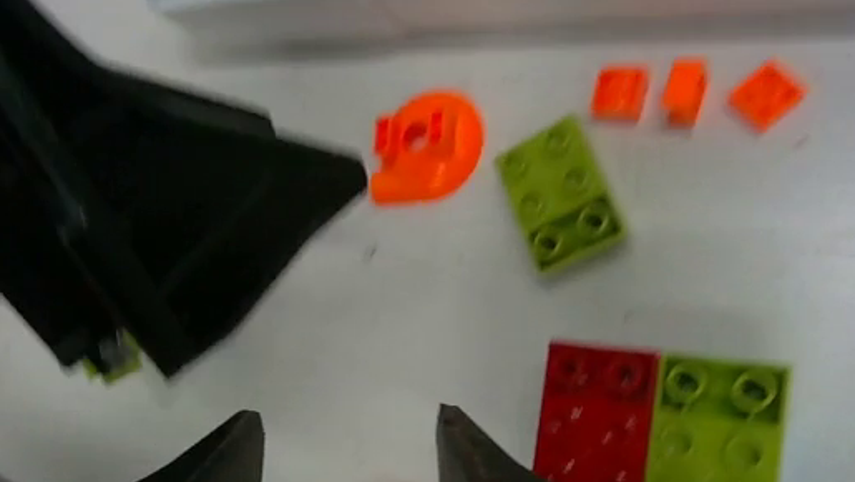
Which half of the frame is the worse place to drop a tool that must not touch the lime green brick at (570, 220), right or left?
Right.
Which side of the lime green brick at (570, 220) do I put my fingers on to slide it closer to the gripper, right or left, in the camera view?
Right.
